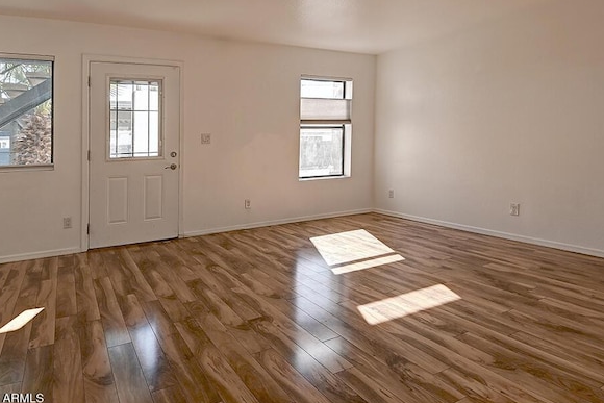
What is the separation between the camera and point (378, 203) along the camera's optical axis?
7251 mm

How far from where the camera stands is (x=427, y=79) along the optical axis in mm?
6215

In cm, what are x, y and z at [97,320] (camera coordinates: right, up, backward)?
(-138, -80, -304)

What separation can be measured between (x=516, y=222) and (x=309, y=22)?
10.8 ft

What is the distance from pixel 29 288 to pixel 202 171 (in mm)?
2415

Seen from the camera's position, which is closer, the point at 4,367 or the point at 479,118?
the point at 4,367

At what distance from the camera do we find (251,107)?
233 inches

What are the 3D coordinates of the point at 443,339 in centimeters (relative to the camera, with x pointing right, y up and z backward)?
(85, -84, -273)

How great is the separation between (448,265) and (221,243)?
2516 mm

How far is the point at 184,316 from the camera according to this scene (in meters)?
3.11

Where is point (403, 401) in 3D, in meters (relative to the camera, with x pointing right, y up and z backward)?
(0.47, -0.92, -2.09)

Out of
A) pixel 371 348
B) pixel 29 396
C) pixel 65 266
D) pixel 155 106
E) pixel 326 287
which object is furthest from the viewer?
pixel 155 106

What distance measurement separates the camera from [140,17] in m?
4.60

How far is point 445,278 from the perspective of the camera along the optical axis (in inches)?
154

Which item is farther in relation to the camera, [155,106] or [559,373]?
[155,106]

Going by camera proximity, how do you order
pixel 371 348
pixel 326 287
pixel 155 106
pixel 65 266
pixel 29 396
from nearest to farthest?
1. pixel 29 396
2. pixel 371 348
3. pixel 326 287
4. pixel 65 266
5. pixel 155 106

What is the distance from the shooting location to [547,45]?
4785 millimetres

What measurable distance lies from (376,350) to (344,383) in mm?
424

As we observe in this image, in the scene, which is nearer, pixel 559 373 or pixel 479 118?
pixel 559 373

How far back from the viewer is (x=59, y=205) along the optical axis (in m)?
4.76

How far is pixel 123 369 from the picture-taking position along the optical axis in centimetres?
238

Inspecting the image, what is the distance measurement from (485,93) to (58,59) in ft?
15.8

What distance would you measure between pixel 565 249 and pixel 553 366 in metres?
2.81
